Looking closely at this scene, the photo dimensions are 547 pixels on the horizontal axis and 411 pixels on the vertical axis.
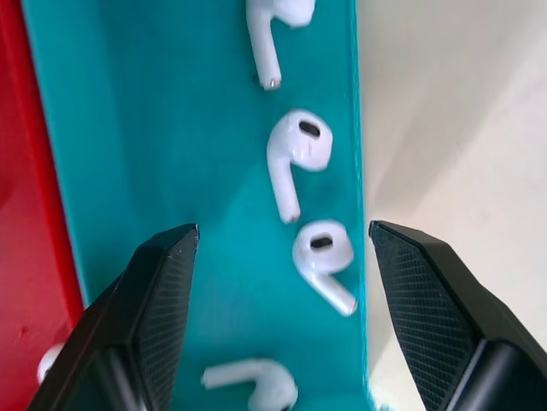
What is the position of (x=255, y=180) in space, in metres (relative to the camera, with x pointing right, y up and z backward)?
(-0.004, 0.008, -0.106)

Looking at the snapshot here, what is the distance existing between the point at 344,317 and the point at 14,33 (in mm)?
124

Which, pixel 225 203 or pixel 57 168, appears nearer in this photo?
pixel 57 168

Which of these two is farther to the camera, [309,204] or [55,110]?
[309,204]

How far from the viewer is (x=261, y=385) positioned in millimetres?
114

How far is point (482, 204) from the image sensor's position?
0.11 meters

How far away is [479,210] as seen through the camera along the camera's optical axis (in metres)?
0.11

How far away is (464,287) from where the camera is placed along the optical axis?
0.07m

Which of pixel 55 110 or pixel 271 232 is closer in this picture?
pixel 55 110

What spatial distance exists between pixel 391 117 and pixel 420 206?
0.03 metres

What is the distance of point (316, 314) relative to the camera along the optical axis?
11.5cm

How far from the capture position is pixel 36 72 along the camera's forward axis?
0.08 meters

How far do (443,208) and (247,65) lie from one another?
3.10 inches

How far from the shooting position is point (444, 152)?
109mm

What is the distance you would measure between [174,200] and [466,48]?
0.10 metres

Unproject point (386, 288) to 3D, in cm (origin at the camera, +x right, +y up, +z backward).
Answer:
(3.3, -2.3, -9.3)

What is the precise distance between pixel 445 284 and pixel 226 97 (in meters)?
0.08

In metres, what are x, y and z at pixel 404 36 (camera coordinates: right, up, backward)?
(0.040, 0.050, -0.099)

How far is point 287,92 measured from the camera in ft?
0.33

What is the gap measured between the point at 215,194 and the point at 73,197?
0.130 feet

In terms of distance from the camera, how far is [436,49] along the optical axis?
0.10m
